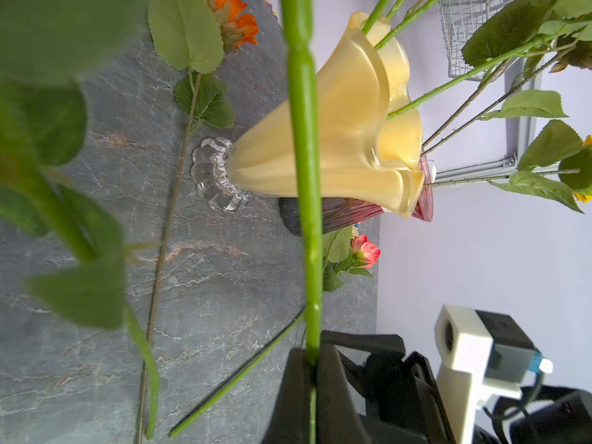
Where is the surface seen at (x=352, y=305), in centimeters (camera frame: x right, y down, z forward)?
(13.3, 18.2, 58.2)

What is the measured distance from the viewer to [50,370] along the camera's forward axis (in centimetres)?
19.1

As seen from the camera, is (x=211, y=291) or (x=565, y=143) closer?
(x=211, y=291)

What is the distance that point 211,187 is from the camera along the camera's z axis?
30.7 centimetres

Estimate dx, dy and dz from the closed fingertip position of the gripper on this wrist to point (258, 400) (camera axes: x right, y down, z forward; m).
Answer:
(-0.053, 0.173, 0.241)

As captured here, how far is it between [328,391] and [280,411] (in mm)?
13

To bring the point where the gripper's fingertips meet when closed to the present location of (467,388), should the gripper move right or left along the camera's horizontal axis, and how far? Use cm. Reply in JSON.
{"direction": "right", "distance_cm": 11.0}

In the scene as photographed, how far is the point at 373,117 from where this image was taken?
5.85 inches

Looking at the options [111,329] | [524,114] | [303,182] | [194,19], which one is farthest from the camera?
[524,114]

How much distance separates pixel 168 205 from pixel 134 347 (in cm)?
12.8

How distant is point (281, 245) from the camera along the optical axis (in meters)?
0.406

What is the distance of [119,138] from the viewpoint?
0.787 feet

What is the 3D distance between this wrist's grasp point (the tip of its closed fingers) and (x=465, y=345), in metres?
0.117

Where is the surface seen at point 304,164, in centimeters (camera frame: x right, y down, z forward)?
(0.2, -1.4, 6.3)

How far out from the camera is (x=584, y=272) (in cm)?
51.8

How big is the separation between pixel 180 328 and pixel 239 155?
0.179 meters

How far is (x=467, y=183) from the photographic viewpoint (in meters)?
0.725

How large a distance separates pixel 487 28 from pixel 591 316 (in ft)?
2.003

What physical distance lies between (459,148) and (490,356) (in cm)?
69.1

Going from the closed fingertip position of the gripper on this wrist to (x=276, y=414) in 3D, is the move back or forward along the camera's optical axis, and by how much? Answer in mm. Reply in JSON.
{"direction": "back", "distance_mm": 30}

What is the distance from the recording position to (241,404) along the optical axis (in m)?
0.315

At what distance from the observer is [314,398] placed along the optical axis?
0.231 feet

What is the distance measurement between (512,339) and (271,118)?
228mm

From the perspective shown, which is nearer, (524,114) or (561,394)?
(561,394)

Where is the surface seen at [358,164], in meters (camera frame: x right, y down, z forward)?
(0.041, -0.035, 0.161)

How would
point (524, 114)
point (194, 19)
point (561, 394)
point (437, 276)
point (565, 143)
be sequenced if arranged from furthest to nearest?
point (437, 276) > point (565, 143) > point (524, 114) > point (194, 19) > point (561, 394)

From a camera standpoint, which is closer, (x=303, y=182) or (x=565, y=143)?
(x=303, y=182)
